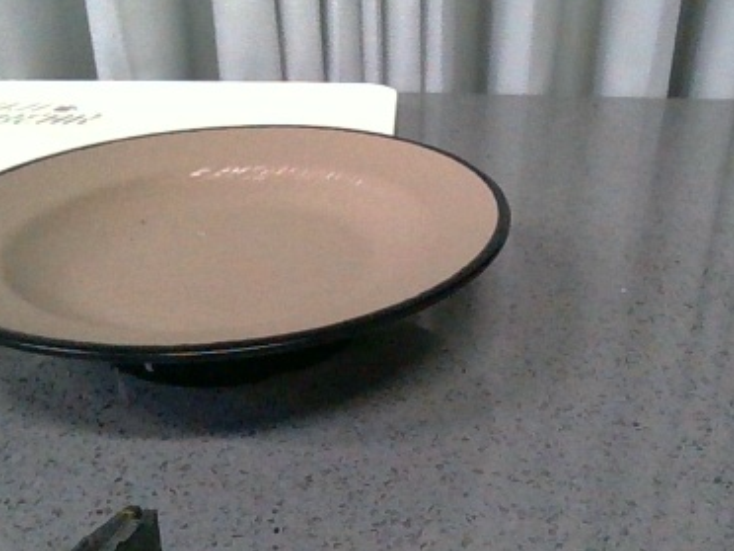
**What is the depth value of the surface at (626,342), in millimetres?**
311mm or so.

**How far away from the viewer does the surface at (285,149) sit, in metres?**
I'd say 0.398m.

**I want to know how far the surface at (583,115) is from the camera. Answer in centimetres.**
Its depth is about 63.7cm.

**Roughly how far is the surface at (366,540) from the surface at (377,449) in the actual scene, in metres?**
My estimate is 0.041m.

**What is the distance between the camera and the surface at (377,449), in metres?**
Somewhere near 0.250m.

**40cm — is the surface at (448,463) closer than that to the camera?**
yes

